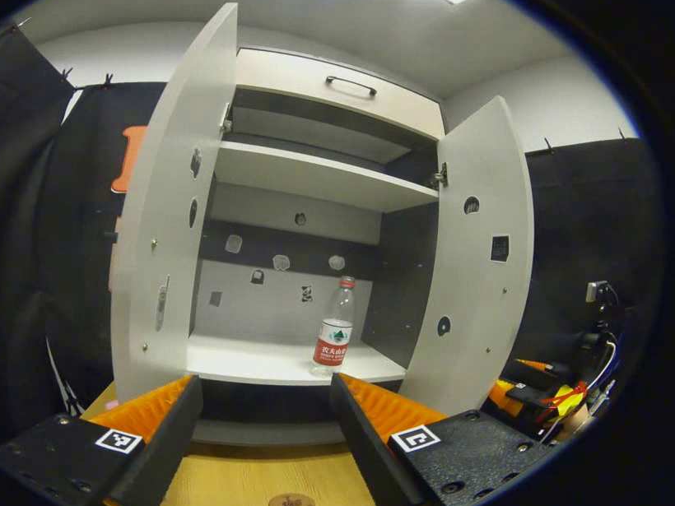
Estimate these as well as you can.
the spot at x=117, y=362 camera depth ... 117 millimeters
the dark handle @ x=371, y=91 depth ... 490 millimeters
which nearer the spot at x=202, y=58 vs the bottle @ x=335, y=331 ... the spot at x=202, y=58
cabinet (x, y) ... x=318, y=174
